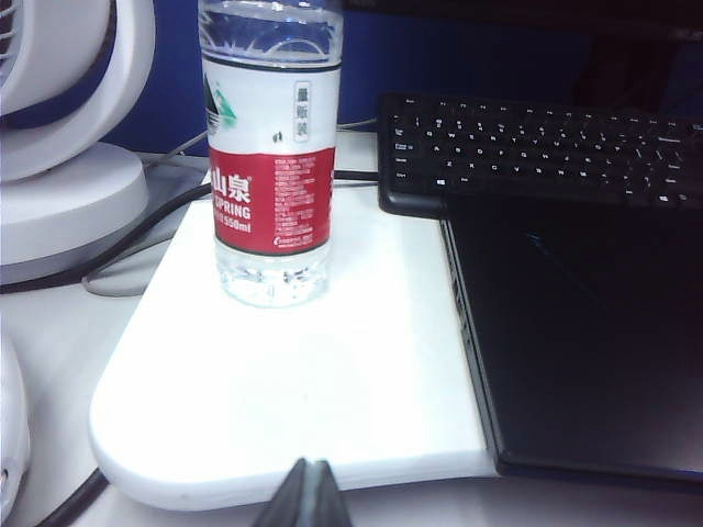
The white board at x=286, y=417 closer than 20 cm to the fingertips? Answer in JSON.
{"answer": true}
